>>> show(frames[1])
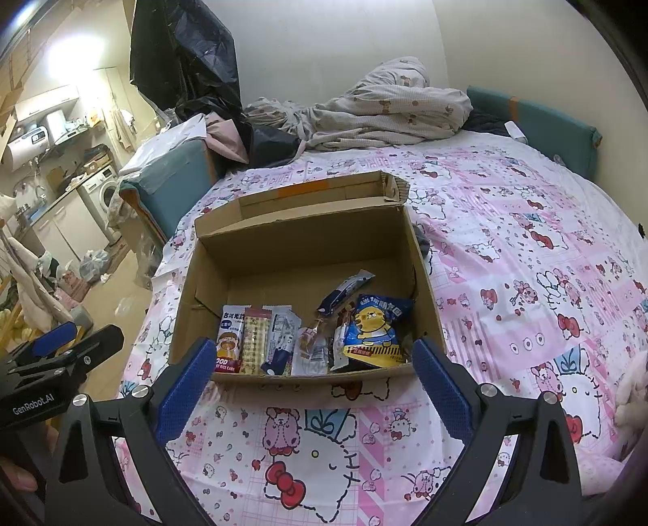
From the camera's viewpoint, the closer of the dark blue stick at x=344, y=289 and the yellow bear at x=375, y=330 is the yellow bear.
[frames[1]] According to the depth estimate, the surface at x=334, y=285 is 13.9 inches from the camera.
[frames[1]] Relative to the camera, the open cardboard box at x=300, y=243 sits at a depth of 13.2 inches.
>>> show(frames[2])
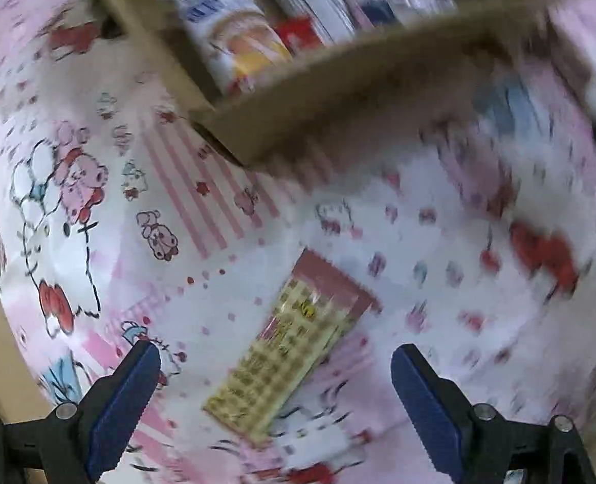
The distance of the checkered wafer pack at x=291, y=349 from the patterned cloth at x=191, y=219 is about 3.1 inches.
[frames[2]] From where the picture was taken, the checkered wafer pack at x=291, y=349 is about 5.1 inches away.
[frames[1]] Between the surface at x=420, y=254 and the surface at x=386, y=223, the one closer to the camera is the surface at x=420, y=254.
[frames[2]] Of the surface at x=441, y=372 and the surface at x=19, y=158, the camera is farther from the surface at x=19, y=158.
